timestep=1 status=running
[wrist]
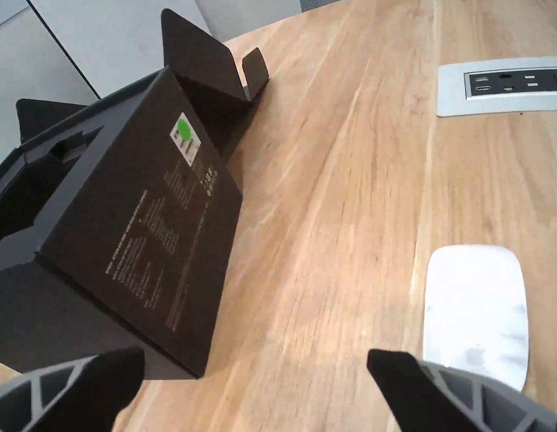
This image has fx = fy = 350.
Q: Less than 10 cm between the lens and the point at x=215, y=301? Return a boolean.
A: false
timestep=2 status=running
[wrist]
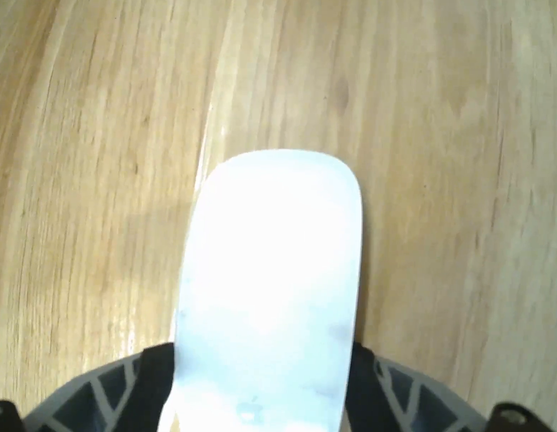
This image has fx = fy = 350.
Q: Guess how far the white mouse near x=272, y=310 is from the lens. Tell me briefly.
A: The depth of the white mouse near x=272, y=310 is 9.7 cm.
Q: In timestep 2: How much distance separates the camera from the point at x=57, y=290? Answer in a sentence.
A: The image puts the point at x=57, y=290 at a depth of 14.0 cm.
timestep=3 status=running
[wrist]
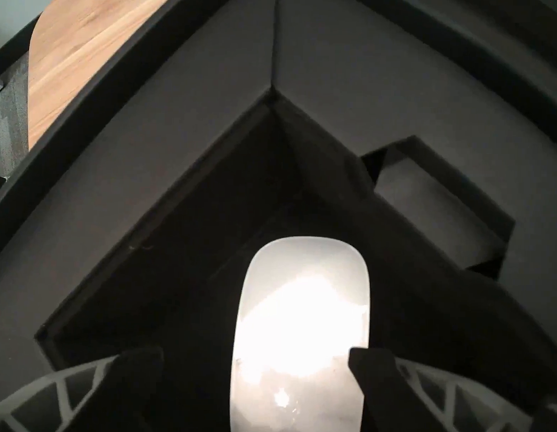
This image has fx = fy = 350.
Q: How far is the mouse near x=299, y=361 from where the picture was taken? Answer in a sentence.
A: Along the camera's viewing axis, the mouse near x=299, y=361 is 13.9 cm out.
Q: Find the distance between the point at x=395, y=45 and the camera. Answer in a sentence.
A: The image puts the point at x=395, y=45 at a depth of 10.6 cm.
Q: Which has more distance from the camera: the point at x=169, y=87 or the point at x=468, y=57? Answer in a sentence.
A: Comparing the point at x=468, y=57 with the point at x=169, y=87, the object at greater depth is the point at x=169, y=87.
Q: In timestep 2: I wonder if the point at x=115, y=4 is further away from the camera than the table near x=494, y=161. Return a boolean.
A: true
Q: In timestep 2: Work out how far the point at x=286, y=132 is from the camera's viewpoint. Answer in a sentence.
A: The image puts the point at x=286, y=132 at a depth of 13.0 cm.
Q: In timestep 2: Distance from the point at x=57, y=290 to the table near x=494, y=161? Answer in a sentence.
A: The table near x=494, y=161 and the point at x=57, y=290 sit about 17.9 cm from each other.
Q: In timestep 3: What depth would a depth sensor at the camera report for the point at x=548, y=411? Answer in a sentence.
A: The distance from the camera to the point at x=548, y=411 is 6.1 cm.
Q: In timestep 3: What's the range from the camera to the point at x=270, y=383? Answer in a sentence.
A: By my estimate, the point at x=270, y=383 is 13.9 cm from the camera.
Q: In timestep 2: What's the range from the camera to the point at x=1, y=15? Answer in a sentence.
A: The distance from the camera to the point at x=1, y=15 is 17.9 cm.
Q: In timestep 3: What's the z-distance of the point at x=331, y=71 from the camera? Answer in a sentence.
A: The distance from the camera to the point at x=331, y=71 is 10.9 cm.
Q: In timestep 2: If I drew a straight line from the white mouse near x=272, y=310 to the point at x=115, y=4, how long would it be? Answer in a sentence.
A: The point at x=115, y=4 lies at a distance from the white mouse near x=272, y=310 of about 16.2 cm.
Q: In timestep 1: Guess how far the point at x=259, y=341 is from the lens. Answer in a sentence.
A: The point at x=259, y=341 appears at a camera distance of 25.0 cm.
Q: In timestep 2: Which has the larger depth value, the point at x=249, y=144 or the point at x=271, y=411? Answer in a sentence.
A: Between the point at x=249, y=144 and the point at x=271, y=411, the one lying at greater depth is the point at x=249, y=144.
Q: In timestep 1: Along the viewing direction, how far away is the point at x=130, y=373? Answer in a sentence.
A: From the lens, the point at x=130, y=373 is about 9.2 cm away.
